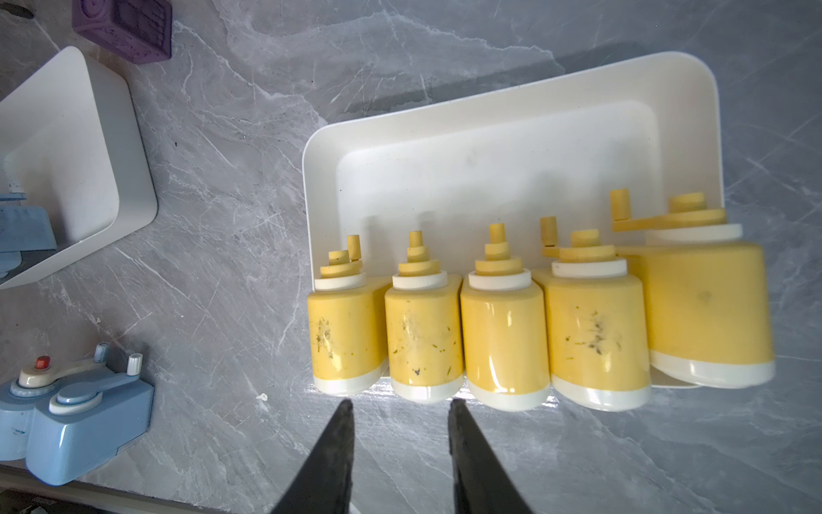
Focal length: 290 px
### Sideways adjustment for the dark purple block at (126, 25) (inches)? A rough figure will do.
Roughly 11 inches left for the dark purple block at (126, 25).

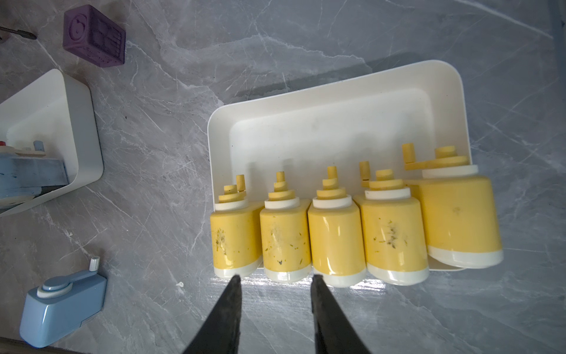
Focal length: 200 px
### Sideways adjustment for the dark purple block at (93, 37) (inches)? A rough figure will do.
Roughly 11 inches left for the dark purple block at (93, 37).

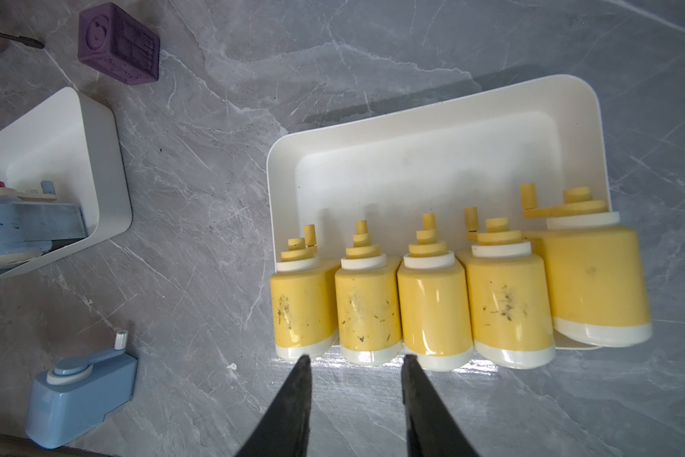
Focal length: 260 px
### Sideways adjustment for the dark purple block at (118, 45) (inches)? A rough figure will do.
Roughly 11 inches left for the dark purple block at (118, 45).

